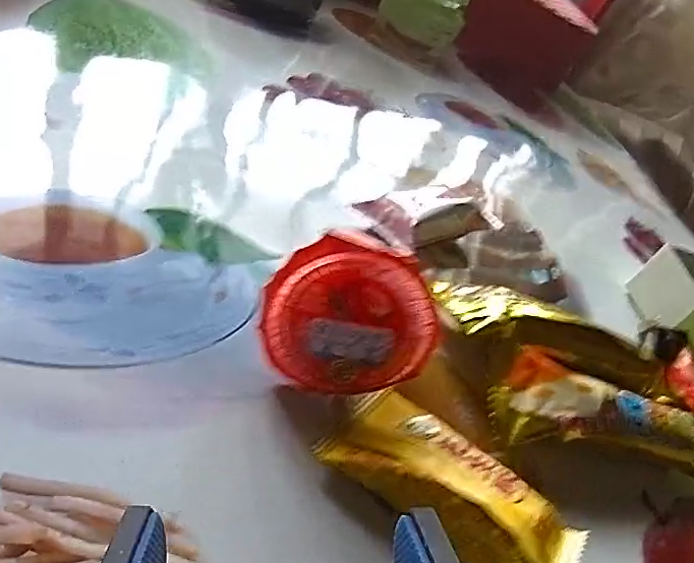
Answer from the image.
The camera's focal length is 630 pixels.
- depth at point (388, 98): 0.341 m
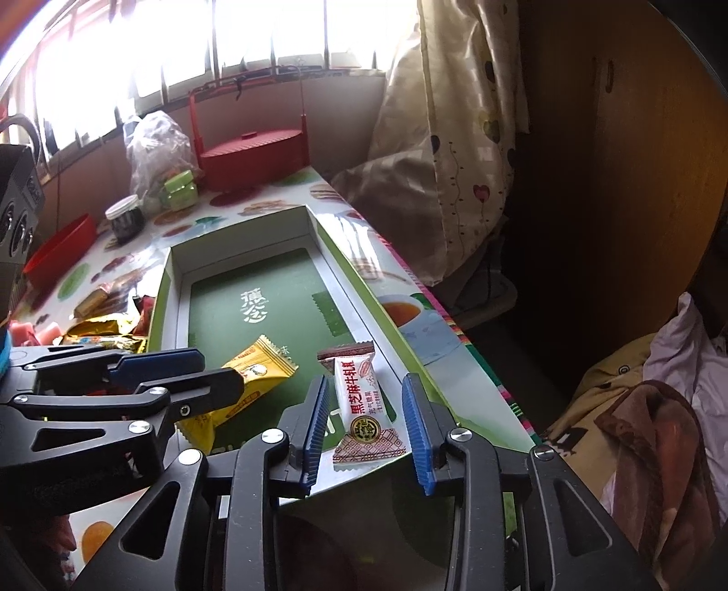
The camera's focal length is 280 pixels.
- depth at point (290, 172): 0.469 m
